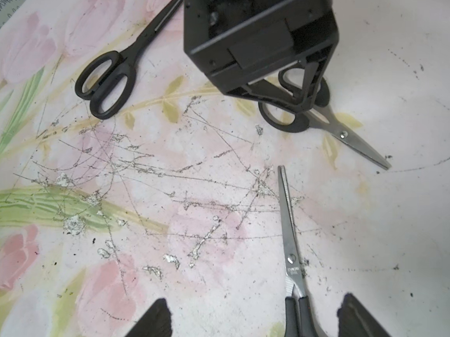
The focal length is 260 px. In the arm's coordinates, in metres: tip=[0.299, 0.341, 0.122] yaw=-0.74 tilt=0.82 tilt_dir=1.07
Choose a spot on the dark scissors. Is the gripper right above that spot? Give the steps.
Dark scissors: pixel (324, 120)
Where the gripper would land: (288, 284)
Offset right in the picture ≈ 0.034 m
Offset up in the picture ≈ 0.117 m
Picture right, in the arm's axes = (cos(yaw), sin(yaw)) = (cos(-0.74), sin(-0.74)) = (0.738, -0.674)
Picture up, in the arm's axes = (-sin(yaw), cos(yaw)) = (0.674, 0.738)
Move = offset right × picture right + offset up × picture up = 0.034 × (0.738, -0.674) + 0.117 × (0.674, 0.738) = (0.104, 0.063) m
Target = tip + move = (0.299, 0.341) + (0.104, 0.063) = (0.403, 0.404) m
Length of the move = √(0.104² + 0.063²) = 0.122 m
Lined up (within 0.02 m)? 0.122 ≥ 0.02, so no
